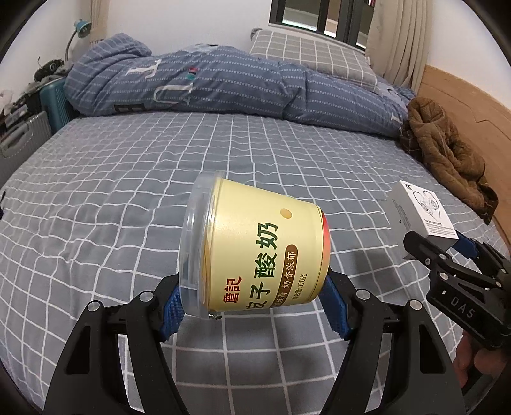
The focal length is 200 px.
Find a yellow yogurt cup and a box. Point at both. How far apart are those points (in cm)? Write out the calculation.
Yellow yogurt cup: pixel (254, 248), depth ≈ 8.0 cm
Box: pixel (410, 206), depth ≈ 13.7 cm
Gap in the image plane ≈ 14.4 cm
Depth gap = 13.7 - 8.0 = 5.7 cm
Total distance = sqrt(gap in the image plane^2 + depth gap^2) = sqrt(14.4^2 + 5.7^2) = 15.5 cm
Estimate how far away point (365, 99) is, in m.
0.613
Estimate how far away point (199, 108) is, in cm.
61.0
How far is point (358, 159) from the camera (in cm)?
50.3
